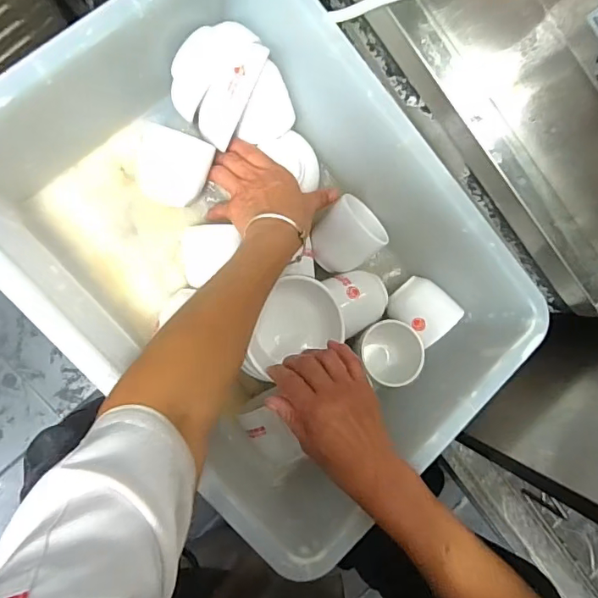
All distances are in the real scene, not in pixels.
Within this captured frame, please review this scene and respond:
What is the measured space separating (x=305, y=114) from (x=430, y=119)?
144 mm

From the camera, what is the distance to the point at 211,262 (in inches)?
20.39

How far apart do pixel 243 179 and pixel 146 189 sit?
0.341 feet

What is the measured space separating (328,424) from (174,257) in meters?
0.265

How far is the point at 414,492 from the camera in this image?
38.8cm

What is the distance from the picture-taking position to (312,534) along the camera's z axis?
0.448 metres

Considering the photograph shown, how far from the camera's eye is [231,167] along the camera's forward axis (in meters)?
0.517

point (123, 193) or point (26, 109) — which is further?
point (123, 193)

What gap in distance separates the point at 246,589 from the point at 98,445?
11.55 inches

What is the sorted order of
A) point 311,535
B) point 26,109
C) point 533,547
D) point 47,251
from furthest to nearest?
point 533,547 → point 47,251 → point 311,535 → point 26,109

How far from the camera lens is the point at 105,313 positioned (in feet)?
1.668

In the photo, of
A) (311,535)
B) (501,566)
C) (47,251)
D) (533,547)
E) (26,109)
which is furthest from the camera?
(533,547)

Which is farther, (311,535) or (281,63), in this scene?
(281,63)

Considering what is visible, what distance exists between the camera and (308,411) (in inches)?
15.77

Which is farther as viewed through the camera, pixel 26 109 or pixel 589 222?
pixel 589 222

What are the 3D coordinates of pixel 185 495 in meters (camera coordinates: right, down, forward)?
(-0.064, 0.112, 0.271)

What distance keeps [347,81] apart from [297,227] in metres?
0.148

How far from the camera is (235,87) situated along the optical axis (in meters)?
0.470

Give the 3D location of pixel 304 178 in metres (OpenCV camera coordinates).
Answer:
(0.006, -0.133, 0.548)

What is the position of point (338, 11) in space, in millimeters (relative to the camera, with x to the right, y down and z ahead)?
(35, -255, 445)

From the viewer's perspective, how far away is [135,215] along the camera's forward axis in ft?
1.779

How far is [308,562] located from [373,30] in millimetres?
470

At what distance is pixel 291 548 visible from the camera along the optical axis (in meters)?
0.423
